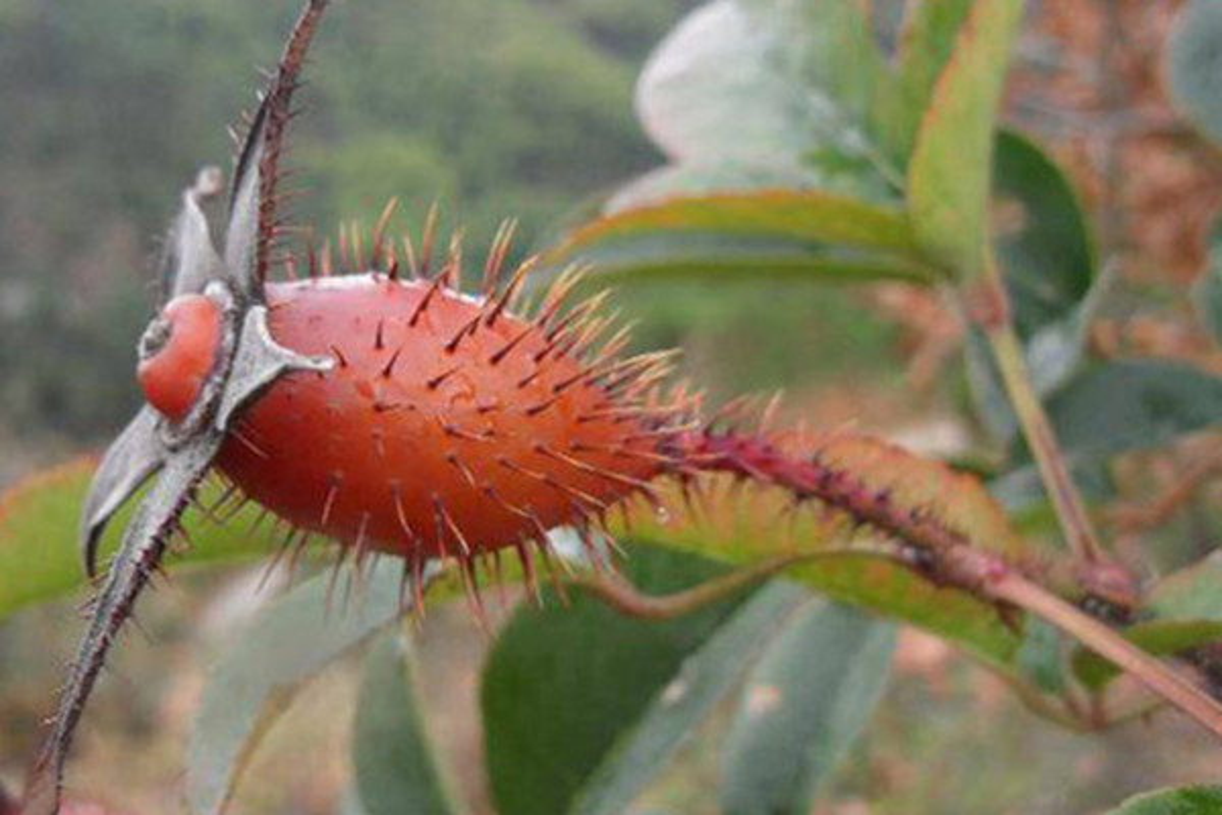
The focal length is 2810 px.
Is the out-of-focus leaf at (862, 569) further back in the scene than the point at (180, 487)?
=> Yes.
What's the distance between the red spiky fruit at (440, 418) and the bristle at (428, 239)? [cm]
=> 1.5 cm.
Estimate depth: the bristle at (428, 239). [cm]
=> 13.7 cm.
